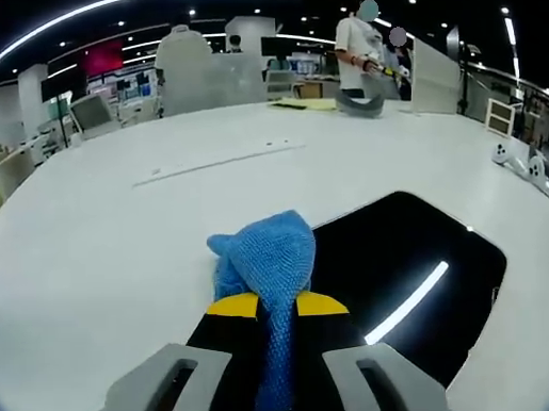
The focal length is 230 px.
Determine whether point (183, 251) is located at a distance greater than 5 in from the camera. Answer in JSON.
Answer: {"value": true}
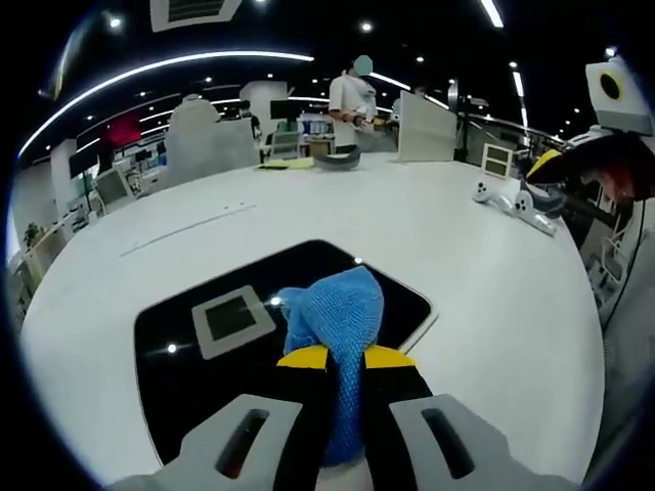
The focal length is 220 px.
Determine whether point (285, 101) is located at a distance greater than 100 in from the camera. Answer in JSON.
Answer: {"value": true}
